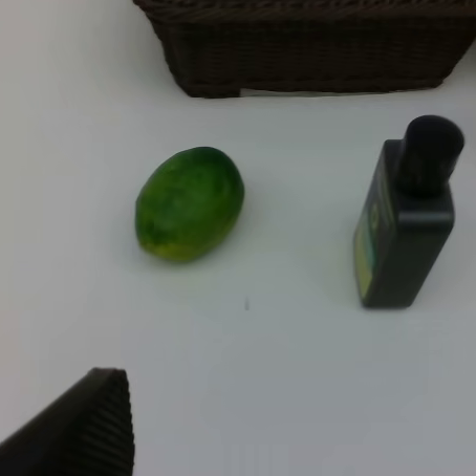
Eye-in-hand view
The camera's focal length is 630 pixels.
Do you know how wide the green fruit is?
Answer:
I'd say 8.1 centimetres.
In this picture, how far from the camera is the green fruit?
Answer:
It's roughly 38.8 centimetres from the lens.
